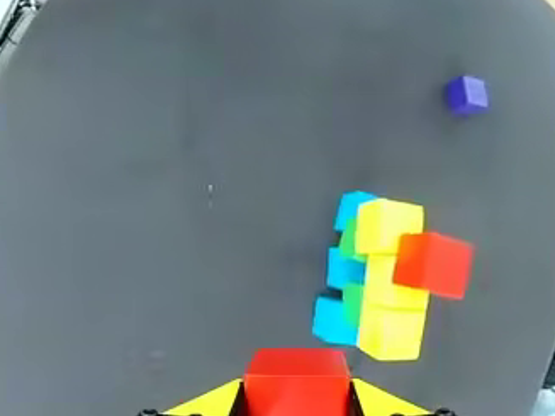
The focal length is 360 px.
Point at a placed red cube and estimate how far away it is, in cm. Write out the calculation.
Position in the image: (433, 265)
Edge pixels: (426, 291), (441, 234)
Size in pixels = √((441 - 426)² + (291 - 234)²) = 59 px
Actual size ≈ 3.0 cm
Depth = focal length × actual size / size in pixels = 360 × 3.0 / 59 = 18.3 cm
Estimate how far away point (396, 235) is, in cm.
19.9
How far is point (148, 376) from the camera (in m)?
0.24
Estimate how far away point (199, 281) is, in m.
0.25
